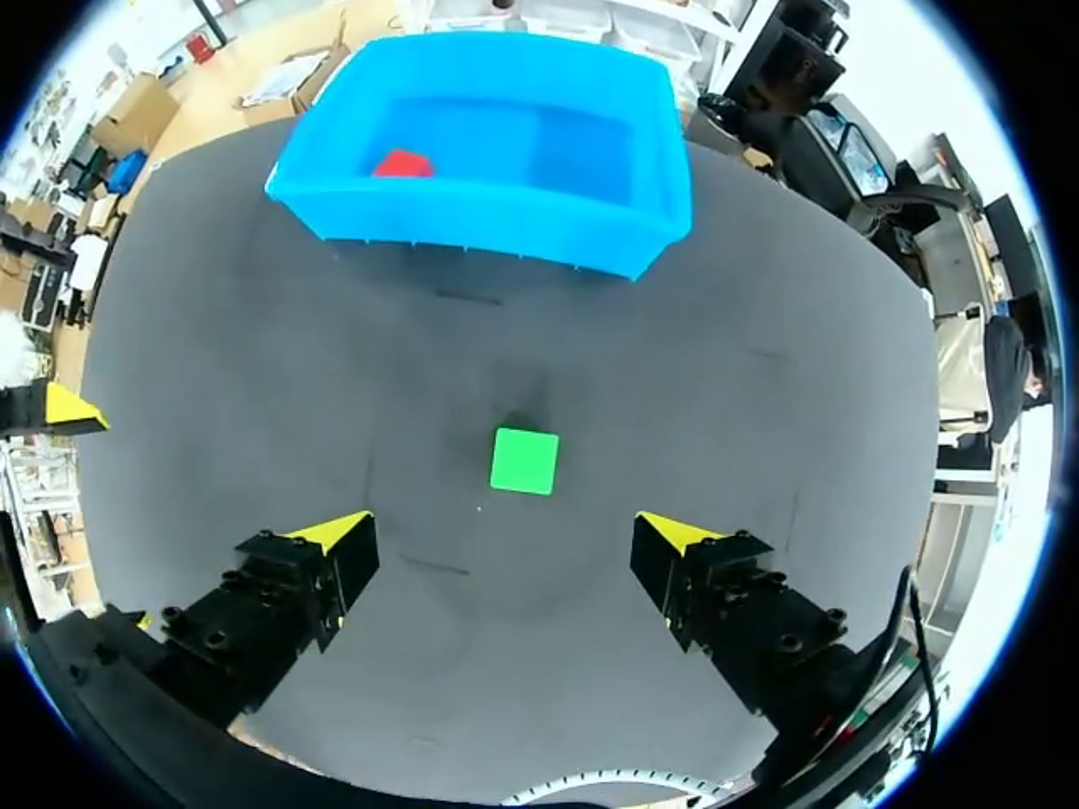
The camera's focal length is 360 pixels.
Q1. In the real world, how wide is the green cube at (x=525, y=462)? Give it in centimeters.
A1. 2.9 cm.

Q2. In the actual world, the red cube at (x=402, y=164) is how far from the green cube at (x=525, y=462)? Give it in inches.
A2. 7.4 in.

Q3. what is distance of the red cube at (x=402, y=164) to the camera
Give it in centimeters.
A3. 17.7 cm.

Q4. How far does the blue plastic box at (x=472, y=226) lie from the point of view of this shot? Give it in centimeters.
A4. 17.7 cm.

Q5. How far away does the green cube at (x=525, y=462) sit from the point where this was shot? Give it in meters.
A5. 0.164 m.

